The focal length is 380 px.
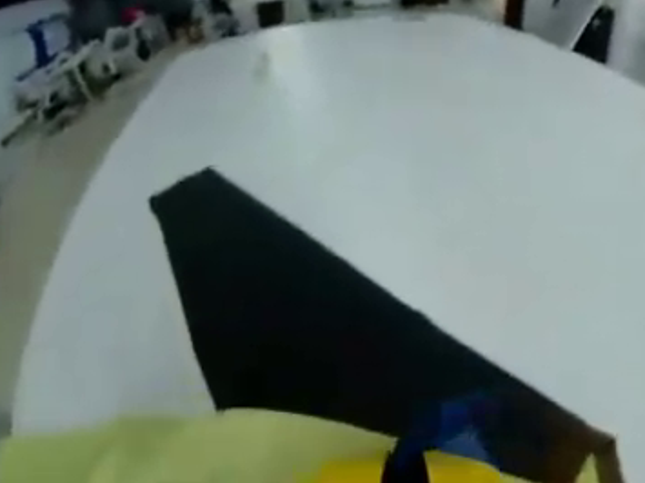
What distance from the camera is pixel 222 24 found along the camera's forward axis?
192.79 inches

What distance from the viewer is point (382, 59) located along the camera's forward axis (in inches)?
31.07

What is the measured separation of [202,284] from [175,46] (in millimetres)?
6409

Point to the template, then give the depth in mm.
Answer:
[286,311], 274 mm

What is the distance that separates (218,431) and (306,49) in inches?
38.49

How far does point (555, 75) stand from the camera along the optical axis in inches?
26.42

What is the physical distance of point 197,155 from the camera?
0.509 meters

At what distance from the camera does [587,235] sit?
0.288 metres

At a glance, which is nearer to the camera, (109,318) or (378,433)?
(378,433)

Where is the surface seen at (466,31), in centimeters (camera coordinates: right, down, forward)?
(41.6, -68.9, 104.4)

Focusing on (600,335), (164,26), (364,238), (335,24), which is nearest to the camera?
(600,335)

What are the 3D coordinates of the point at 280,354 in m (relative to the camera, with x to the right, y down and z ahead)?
(-0.029, 0.073, 0.246)

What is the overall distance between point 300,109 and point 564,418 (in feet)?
1.767

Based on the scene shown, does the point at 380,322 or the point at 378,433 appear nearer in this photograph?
the point at 378,433

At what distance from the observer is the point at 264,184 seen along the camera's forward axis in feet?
1.356

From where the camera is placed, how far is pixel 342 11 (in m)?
5.085

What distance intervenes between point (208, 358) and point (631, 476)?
28.1cm

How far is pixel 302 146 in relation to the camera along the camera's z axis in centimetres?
47.2
